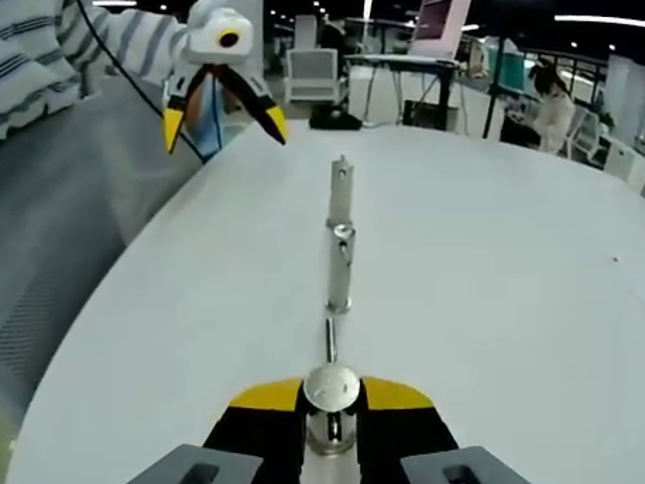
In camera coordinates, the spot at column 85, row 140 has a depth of 25 centimeters.
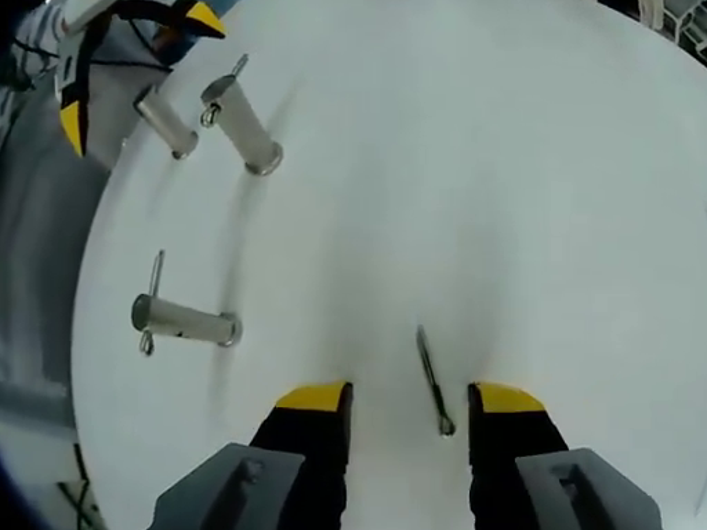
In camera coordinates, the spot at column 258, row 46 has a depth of 23 centimeters.
